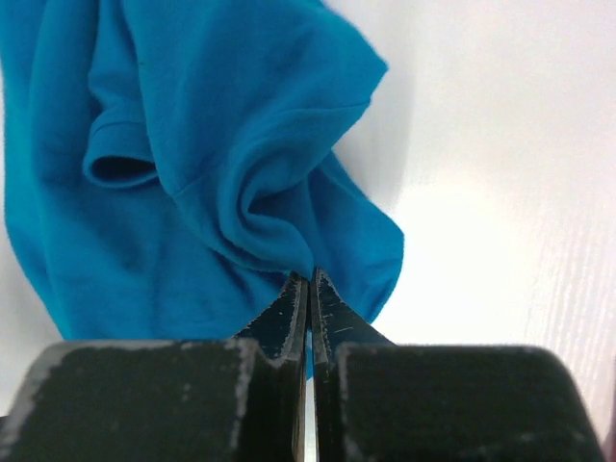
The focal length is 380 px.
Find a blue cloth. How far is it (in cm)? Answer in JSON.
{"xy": [176, 180], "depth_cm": 15.5}
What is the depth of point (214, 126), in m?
0.157
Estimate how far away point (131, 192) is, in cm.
17.7
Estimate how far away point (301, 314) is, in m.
0.097
